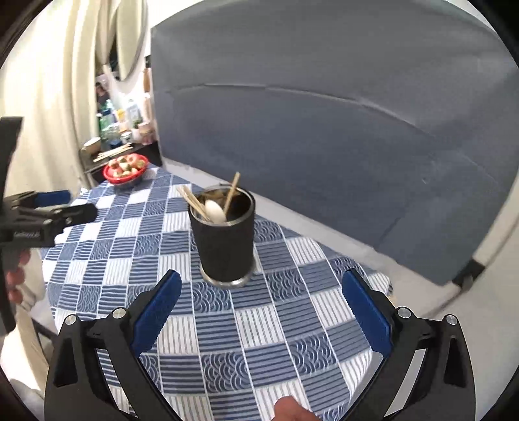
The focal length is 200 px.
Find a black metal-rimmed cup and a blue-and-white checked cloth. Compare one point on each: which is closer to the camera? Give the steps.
Black metal-rimmed cup: pixel (226, 246), depth ~ 29.7 cm
Blue-and-white checked cloth: pixel (227, 353), depth ~ 26.8 cm
Compare the depths: 26.8 < 29.7
Closer: blue-and-white checked cloth
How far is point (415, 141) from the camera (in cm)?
25.9
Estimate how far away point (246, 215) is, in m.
0.29
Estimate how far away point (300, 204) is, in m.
0.51
